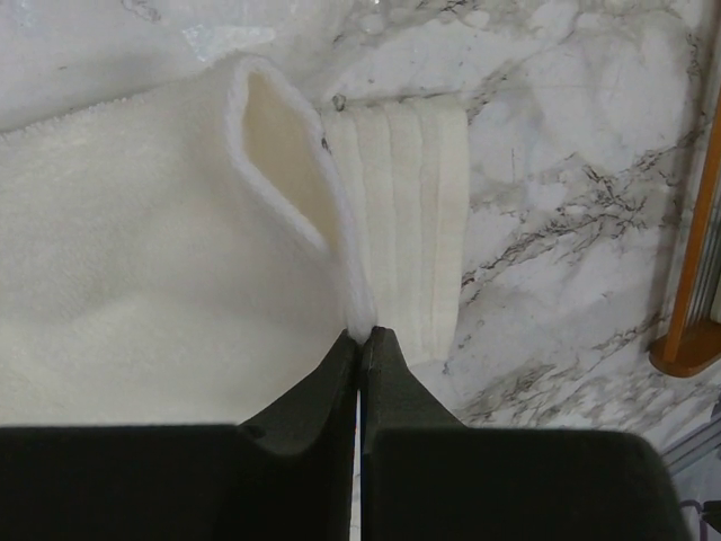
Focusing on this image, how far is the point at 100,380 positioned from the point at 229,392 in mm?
48

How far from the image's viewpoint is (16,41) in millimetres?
157

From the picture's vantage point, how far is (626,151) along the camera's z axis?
0.305 meters

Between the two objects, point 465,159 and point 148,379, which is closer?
point 148,379

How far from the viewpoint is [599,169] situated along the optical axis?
0.300 m

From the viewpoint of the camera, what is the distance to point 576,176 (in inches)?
11.55

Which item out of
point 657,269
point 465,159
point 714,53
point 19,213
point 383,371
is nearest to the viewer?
point 383,371

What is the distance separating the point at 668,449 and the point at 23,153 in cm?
64.7

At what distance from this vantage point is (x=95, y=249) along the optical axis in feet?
0.589

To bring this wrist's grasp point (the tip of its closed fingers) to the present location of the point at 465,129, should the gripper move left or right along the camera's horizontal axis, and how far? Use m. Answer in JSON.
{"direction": "right", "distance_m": 0.048}

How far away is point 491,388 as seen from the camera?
0.340m

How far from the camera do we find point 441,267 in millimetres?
263

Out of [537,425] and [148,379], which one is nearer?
[148,379]

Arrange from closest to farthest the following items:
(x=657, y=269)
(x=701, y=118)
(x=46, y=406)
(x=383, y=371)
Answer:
(x=383, y=371), (x=46, y=406), (x=701, y=118), (x=657, y=269)

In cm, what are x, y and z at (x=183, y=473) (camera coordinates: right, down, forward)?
(-1.1, 1.3, 3.2)

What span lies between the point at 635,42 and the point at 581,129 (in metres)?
0.057

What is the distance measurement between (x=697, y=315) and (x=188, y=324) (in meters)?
0.433

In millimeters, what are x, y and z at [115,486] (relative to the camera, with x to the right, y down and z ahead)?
(-16, 14, 32)

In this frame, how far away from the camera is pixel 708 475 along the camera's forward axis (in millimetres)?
636

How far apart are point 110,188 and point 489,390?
10.50 inches

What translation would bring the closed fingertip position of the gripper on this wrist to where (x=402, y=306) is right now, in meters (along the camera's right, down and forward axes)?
(0.021, -0.002, 0.109)

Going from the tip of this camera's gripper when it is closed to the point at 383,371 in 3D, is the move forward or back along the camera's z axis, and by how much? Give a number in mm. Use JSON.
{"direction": "back", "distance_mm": 46}

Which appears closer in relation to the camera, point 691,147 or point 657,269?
point 691,147

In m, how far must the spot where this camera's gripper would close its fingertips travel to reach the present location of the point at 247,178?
0.066

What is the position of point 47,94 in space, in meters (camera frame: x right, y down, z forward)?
(-0.102, -0.058, 0.166)

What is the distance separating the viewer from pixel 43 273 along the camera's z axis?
0.579 feet

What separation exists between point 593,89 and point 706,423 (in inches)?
19.88
